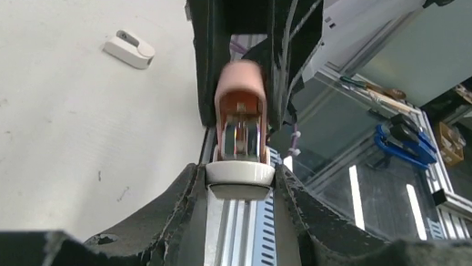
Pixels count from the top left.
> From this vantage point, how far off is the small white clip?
507 millimeters
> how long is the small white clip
61 millimeters
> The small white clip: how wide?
41 millimeters
